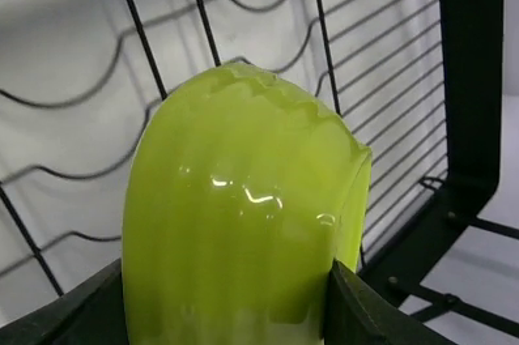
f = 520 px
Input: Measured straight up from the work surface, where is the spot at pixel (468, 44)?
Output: Its height is 2.6 cm.
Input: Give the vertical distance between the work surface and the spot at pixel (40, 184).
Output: It's 0.0 cm up.
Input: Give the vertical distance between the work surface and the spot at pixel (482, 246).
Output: Its height is 4.3 cm.
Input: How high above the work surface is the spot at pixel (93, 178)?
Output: Its height is 0.0 cm.
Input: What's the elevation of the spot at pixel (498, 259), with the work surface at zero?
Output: It's 6.2 cm up.
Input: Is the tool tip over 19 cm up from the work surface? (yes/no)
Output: no
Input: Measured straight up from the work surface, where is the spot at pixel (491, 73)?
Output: It's 4.4 cm up.
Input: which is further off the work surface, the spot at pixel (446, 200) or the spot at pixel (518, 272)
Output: It's the spot at pixel (518, 272).
